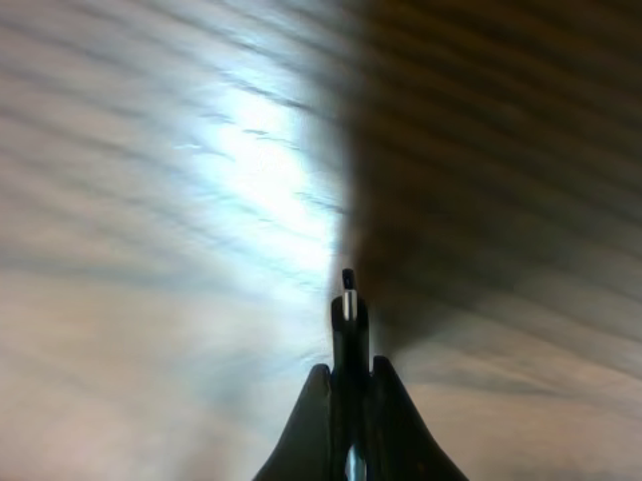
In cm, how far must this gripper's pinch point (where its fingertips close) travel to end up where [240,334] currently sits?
2.7

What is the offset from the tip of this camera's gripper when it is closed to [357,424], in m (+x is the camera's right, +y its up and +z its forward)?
(0.002, 0.004, -0.024)

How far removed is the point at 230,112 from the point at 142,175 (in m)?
0.02

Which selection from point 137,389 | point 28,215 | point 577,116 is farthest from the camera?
point 137,389

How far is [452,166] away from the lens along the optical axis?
0.07 m

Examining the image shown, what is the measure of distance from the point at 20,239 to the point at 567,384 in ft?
0.41

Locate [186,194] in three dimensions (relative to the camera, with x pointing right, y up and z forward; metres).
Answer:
(-0.024, 0.008, 0.080)

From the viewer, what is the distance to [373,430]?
0.217ft

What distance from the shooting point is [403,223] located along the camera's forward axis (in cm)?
7.5

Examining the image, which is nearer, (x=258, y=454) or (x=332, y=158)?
(x=332, y=158)

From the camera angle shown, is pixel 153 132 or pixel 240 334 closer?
pixel 153 132

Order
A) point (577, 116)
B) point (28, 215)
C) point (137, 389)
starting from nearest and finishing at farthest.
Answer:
point (577, 116) → point (28, 215) → point (137, 389)

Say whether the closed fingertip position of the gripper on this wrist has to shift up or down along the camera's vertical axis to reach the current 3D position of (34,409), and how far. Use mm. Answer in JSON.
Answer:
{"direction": "down", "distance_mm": 24}

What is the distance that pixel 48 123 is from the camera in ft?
0.25

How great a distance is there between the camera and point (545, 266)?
7.5 cm

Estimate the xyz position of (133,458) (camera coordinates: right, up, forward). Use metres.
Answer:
(-0.071, -0.083, 0.166)

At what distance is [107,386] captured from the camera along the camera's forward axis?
133 mm

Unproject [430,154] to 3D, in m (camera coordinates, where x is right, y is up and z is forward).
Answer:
(0.017, 0.013, 0.066)

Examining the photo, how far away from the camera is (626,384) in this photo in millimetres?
90

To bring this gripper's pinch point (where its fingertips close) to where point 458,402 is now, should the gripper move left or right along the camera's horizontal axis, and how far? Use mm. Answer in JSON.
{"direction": "right", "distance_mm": 30}

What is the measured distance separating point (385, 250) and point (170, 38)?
4.9 cm

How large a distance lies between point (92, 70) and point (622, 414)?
12.8 centimetres

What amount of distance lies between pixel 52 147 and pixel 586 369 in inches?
4.49

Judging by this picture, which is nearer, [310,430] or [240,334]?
[310,430]

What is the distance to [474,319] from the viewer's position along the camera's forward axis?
3.42 inches

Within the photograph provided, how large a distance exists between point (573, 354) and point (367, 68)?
7.2 centimetres

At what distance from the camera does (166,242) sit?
8.9 centimetres
